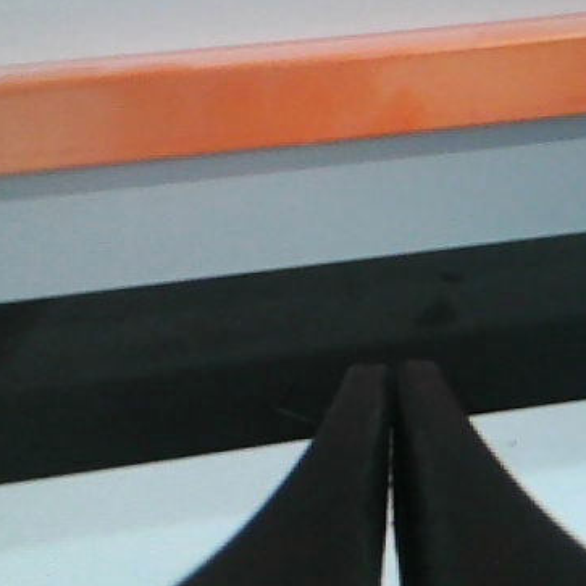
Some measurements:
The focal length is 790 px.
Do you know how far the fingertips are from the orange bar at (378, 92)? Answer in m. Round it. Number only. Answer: 0.10
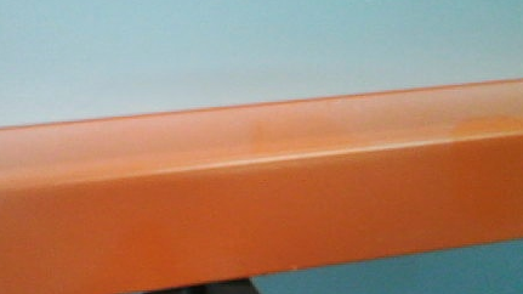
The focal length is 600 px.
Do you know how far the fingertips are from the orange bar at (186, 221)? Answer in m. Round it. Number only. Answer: 0.03
